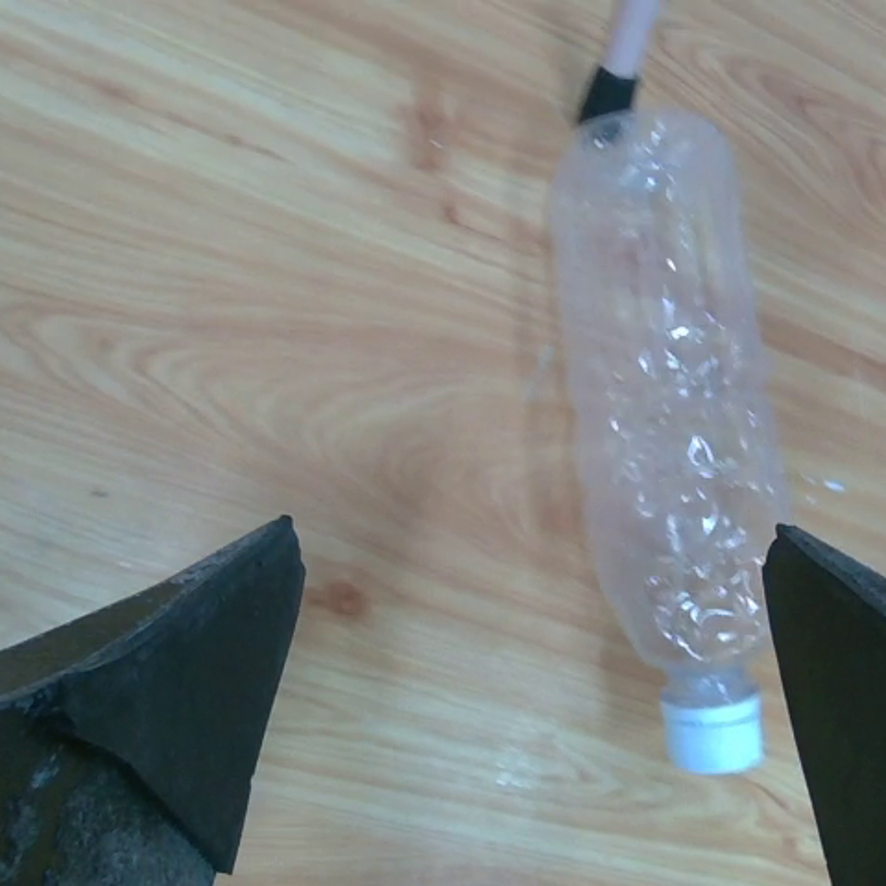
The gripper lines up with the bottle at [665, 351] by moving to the right.
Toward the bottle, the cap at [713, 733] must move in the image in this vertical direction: up.
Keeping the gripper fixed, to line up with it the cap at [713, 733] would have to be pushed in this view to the left.
